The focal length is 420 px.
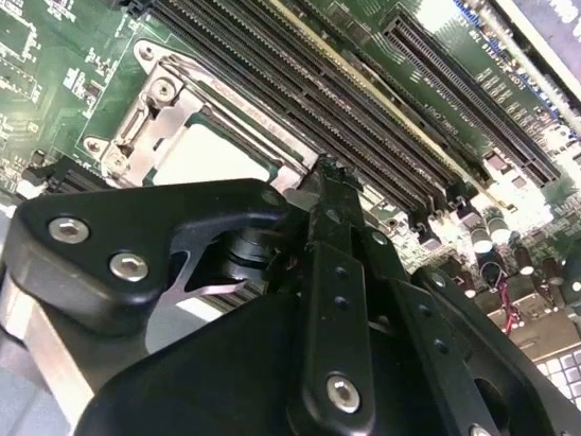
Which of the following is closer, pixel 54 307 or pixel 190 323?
pixel 54 307

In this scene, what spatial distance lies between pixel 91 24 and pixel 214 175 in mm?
72

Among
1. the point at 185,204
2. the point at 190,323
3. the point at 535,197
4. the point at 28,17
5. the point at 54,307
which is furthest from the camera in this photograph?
the point at 190,323

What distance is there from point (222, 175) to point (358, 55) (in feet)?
0.24

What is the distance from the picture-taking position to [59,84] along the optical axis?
17.0cm

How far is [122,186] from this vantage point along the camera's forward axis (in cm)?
19.6

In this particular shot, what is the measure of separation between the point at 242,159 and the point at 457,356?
0.385 feet

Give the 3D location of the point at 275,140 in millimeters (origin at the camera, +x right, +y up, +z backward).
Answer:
(-6, 32, -172)

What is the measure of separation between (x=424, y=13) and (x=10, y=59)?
0.16 metres

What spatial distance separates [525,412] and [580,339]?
0.12 m

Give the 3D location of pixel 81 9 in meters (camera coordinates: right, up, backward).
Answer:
(-0.075, 0.074, -0.149)

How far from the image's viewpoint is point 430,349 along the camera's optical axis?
7.9 centimetres

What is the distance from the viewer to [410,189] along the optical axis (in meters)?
0.18

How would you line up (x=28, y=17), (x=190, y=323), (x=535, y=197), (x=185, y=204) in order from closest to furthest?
1. (x=185, y=204)
2. (x=28, y=17)
3. (x=535, y=197)
4. (x=190, y=323)

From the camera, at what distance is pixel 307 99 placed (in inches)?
6.15

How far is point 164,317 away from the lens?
24.1cm

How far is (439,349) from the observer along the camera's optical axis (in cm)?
8.3

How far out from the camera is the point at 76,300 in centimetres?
6.7

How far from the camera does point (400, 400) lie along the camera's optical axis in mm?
74

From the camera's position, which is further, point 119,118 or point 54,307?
point 119,118

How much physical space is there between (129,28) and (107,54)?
1.5 cm

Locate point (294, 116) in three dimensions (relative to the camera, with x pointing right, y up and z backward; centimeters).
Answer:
(0.2, 4.0, -16.3)

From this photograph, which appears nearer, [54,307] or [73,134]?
[54,307]
